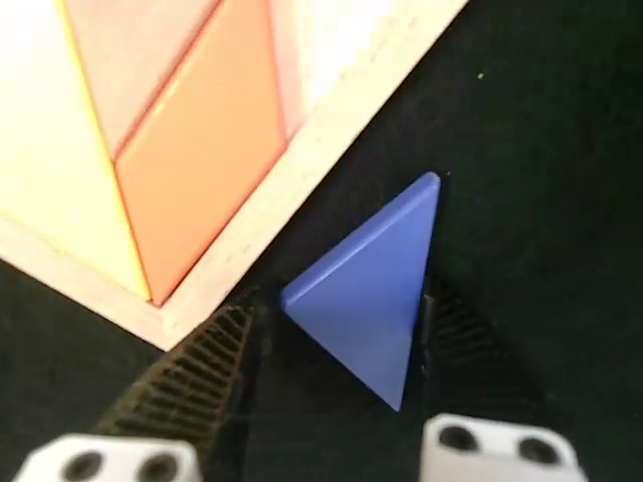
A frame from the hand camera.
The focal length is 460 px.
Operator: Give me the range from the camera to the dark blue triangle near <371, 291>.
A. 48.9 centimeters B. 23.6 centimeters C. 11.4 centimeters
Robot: C
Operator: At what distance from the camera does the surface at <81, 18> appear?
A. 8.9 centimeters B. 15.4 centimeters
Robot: A
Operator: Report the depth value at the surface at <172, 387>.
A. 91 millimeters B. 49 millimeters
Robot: A
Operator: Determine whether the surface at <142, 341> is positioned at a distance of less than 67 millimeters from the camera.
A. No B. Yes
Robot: A
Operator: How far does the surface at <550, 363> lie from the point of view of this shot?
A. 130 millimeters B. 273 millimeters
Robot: A
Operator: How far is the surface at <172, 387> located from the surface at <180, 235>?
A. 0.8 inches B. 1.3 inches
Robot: B
